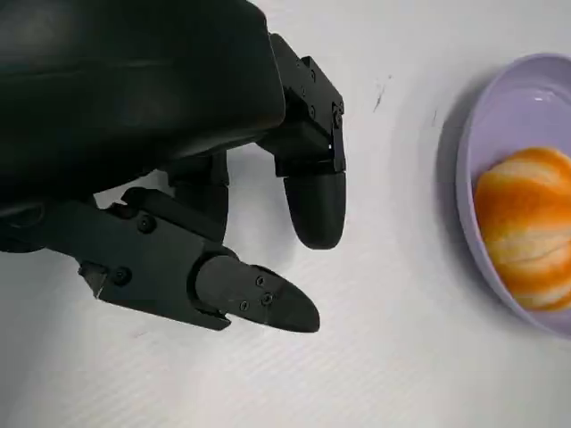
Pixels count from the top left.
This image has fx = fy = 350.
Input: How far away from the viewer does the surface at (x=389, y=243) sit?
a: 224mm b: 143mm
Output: a
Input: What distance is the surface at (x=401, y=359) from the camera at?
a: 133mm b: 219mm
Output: b
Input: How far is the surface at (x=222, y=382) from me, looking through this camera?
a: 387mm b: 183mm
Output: b
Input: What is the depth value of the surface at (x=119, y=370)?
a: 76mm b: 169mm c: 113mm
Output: b
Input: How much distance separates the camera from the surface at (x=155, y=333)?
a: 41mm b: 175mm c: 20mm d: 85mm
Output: b
